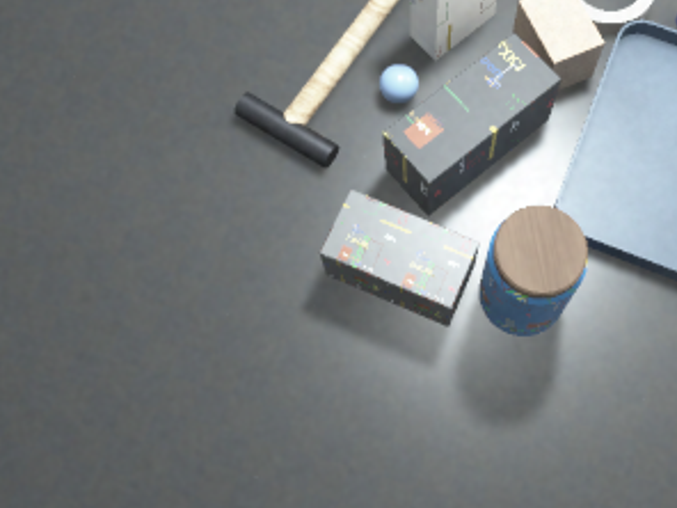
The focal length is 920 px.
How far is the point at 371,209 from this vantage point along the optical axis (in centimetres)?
82.8

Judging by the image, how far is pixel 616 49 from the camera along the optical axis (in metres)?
0.934

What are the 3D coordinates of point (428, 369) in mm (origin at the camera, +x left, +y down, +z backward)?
(-84, 106, -860)

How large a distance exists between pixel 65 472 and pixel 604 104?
618 mm

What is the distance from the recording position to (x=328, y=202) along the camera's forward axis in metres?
0.915

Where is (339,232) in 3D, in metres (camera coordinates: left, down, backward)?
(-0.001, -0.020, -0.824)

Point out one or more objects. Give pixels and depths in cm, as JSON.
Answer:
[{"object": "tray", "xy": [673, 154], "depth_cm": 89.6}]

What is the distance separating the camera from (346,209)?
83.0 cm

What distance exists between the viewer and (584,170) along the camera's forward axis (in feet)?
2.949

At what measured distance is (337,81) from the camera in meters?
0.937

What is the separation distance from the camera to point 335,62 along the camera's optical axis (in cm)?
93.0

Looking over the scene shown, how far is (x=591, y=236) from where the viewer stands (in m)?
0.855

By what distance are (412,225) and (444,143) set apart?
0.081 m
